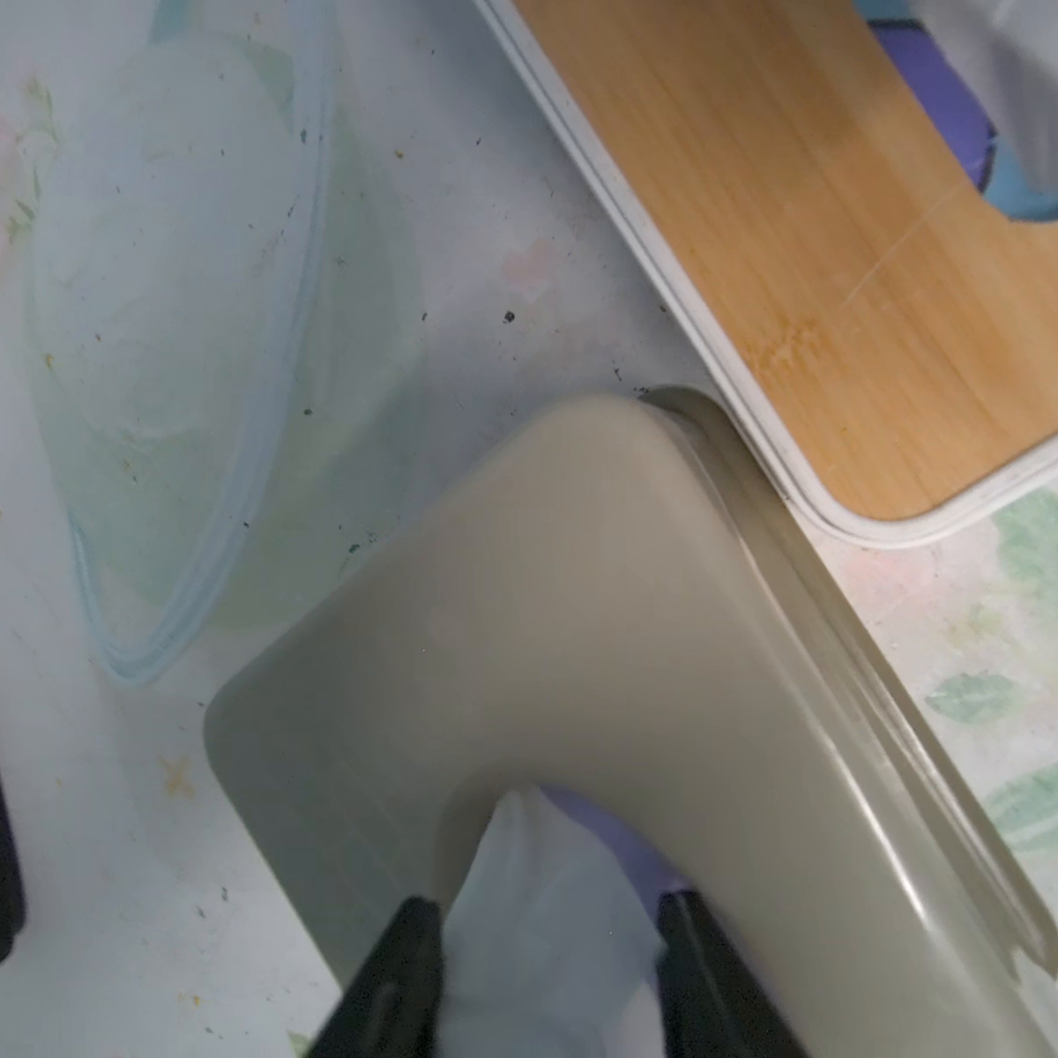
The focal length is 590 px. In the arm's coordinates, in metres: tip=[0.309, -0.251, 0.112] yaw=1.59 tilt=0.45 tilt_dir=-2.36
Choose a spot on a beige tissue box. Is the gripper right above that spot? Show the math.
Beige tissue box: at (602, 622)
Spot straight below the gripper: (550, 903)
Offset right in the picture ≈ 0.006 m
Offset up in the picture ≈ 0.041 m
Picture right, in the arm's axes = (cos(yaw), sin(yaw)) = (cos(1.59), sin(1.59)) = (-0.019, 1.000)
Picture up, in the arm's axes = (-sin(yaw), cos(yaw)) = (-1.000, -0.019)
Move = offset right · picture right + offset up · picture up = 0.006 · (-0.019, 1.000) + 0.041 · (-1.000, -0.019) = (-0.041, 0.005) m
Goal = tip + move = (0.309, -0.251) + (-0.041, 0.005) = (0.268, -0.246) m
Distance to move = √((-0.041)² + 0.005²) = 0.041 m
Lined up (within 0.02 m)? 0.041 ≥ 0.02, so no
